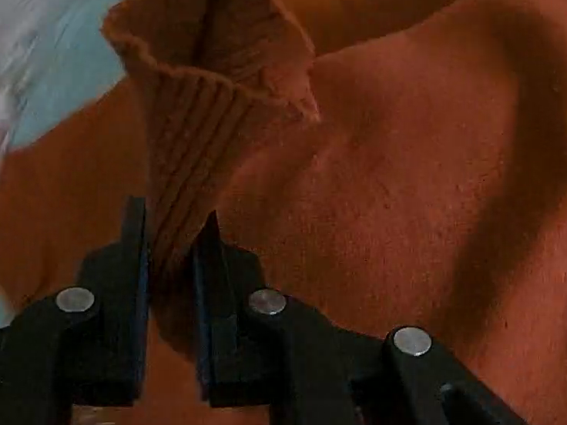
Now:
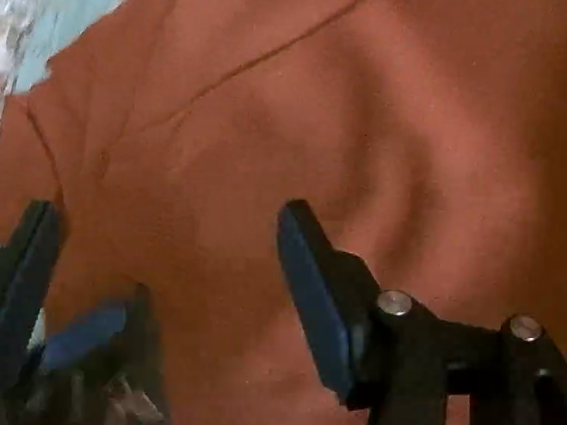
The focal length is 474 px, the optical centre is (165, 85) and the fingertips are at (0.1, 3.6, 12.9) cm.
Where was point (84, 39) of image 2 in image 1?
[79, 102]
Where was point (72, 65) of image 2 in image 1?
[67, 123]
